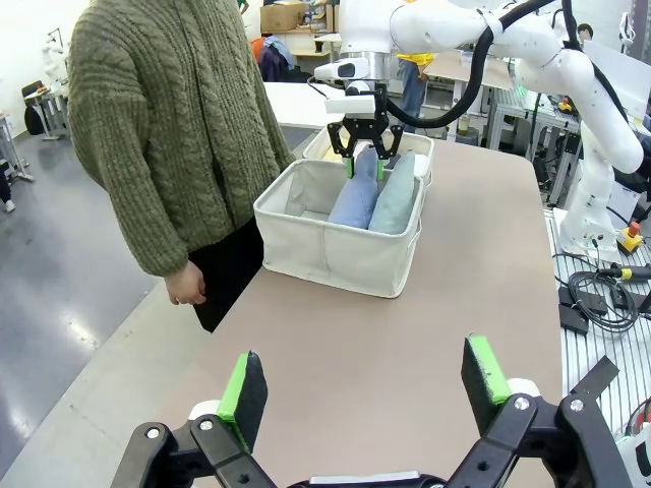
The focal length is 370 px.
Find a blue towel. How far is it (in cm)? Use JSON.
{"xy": [353, 207], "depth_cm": 66.1}
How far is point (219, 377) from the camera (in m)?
0.539
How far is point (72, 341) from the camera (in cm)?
160.6
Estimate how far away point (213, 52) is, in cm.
60.5
